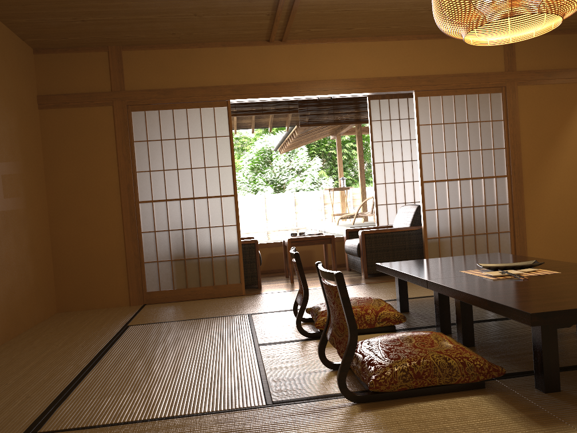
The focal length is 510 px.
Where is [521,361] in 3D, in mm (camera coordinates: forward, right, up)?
(2424, 1117, -697)

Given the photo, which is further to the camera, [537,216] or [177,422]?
[537,216]

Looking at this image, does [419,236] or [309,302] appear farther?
[419,236]

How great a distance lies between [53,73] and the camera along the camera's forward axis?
4.82 m

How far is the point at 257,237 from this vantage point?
31.6 feet

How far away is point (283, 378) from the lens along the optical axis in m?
2.44

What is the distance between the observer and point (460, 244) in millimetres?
8246

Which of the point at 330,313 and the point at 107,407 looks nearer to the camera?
the point at 107,407

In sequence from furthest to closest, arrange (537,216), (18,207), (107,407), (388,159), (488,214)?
1. (388,159)
2. (488,214)
3. (537,216)
4. (18,207)
5. (107,407)

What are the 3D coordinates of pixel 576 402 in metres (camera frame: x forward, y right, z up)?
(1.91, 1.09, -0.71)

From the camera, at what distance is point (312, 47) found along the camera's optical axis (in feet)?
16.8

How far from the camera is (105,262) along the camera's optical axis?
488 cm

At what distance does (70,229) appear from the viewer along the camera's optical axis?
484cm

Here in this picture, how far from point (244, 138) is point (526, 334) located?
2189 centimetres

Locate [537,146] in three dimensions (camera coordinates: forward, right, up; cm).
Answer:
(541, 265, 74)

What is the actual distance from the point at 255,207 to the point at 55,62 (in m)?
8.21

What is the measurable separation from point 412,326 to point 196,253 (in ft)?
16.8

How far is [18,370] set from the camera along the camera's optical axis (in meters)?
2.93

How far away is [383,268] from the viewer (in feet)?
12.1

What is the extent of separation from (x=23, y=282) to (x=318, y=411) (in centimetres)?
311

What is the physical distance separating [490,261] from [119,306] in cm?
339

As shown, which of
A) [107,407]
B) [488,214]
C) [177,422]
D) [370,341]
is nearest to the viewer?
[177,422]

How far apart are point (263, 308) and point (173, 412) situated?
2154mm
